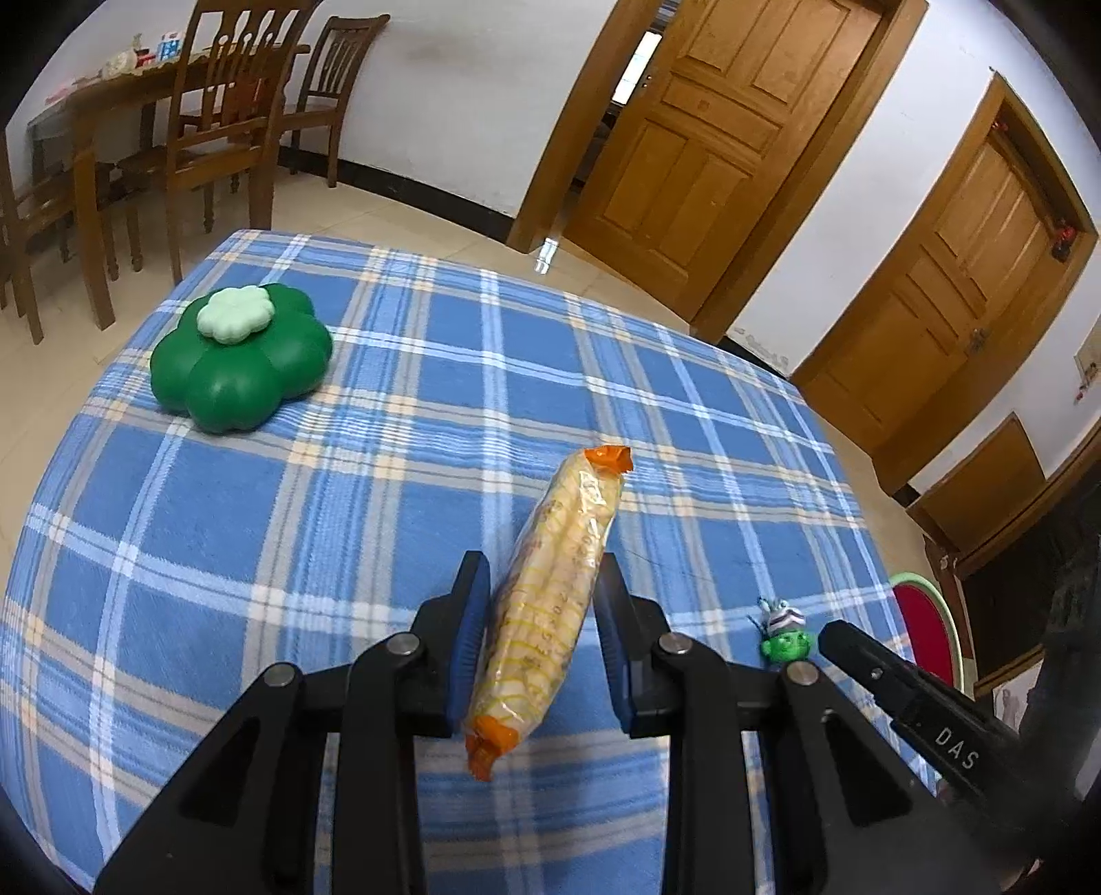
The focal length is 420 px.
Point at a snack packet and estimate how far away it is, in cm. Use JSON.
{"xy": [551, 606], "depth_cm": 10.0}
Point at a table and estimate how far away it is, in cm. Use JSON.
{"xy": [207, 551], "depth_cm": 11.8}
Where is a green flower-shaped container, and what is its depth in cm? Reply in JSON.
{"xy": [238, 365], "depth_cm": 14.2}
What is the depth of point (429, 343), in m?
0.23
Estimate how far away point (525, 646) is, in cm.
9.4
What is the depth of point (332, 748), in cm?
10.2
